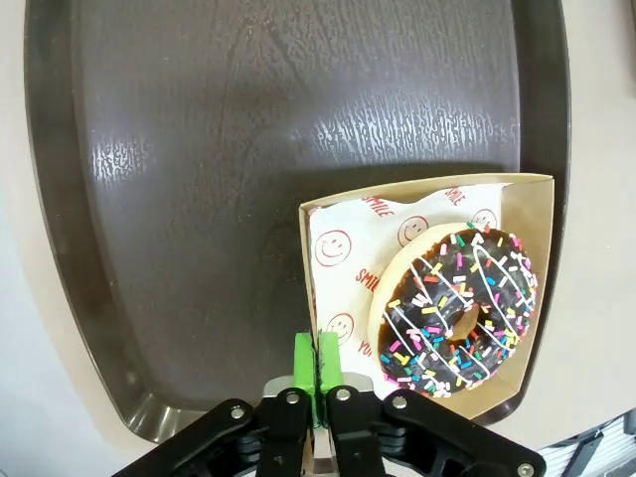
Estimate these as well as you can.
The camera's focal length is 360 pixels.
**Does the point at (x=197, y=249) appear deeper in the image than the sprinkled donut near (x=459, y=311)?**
yes

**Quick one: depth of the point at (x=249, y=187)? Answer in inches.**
I'd say 7.2 in.

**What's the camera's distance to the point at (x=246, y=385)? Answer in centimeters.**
Approximately 22.7 cm.

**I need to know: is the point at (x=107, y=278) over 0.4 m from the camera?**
no

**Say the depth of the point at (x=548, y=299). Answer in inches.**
Approximately 7.1 in.

